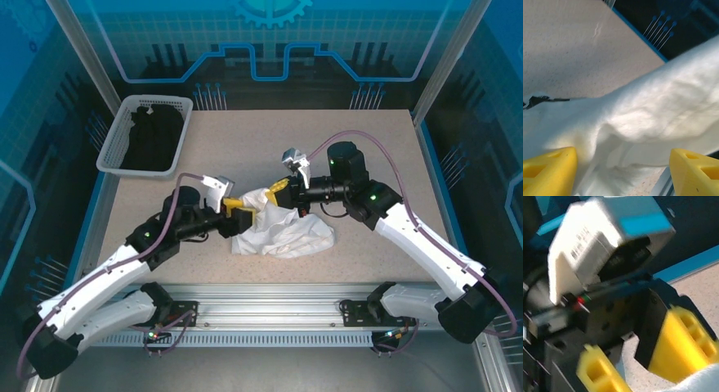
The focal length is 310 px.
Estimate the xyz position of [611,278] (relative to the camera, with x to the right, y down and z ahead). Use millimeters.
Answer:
(-5, -9, 183)

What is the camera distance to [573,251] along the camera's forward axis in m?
0.158

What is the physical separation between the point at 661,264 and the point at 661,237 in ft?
1.988

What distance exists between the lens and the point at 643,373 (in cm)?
52.2

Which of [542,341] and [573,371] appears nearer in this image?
[573,371]

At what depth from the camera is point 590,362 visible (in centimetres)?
14.9

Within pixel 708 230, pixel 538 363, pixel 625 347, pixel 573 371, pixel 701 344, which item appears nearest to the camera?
pixel 573 371

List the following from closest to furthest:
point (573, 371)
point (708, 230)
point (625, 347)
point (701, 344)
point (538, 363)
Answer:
1. point (573, 371)
2. point (538, 363)
3. point (701, 344)
4. point (625, 347)
5. point (708, 230)

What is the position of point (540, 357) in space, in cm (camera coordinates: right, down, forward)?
(-4.4, 3.5, 16.9)

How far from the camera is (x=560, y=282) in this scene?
6.89 inches

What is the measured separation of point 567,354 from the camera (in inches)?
5.85

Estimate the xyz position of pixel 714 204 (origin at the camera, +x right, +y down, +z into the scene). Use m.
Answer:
(0.211, -0.201, 0.688)

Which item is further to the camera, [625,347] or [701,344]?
[625,347]

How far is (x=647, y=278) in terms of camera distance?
21.7 centimetres

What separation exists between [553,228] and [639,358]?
515 mm

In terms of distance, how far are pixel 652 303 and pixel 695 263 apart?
0.548 m

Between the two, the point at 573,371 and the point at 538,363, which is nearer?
the point at 573,371

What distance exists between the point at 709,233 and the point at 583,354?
64.2 cm

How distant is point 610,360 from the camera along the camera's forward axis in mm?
211

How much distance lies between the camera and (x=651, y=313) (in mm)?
208

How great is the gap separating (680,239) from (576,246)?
0.603m

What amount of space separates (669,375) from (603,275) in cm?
8.8

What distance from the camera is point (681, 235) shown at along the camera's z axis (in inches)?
28.41
